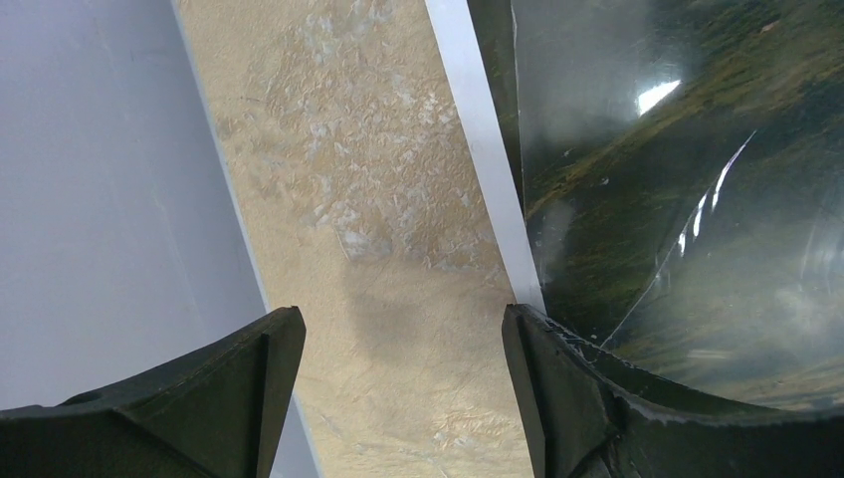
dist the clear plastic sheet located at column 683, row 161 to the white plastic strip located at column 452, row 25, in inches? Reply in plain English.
About 3.1 inches apart.
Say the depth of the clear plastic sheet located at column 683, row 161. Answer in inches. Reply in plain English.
It's roughly 4.7 inches from the lens.
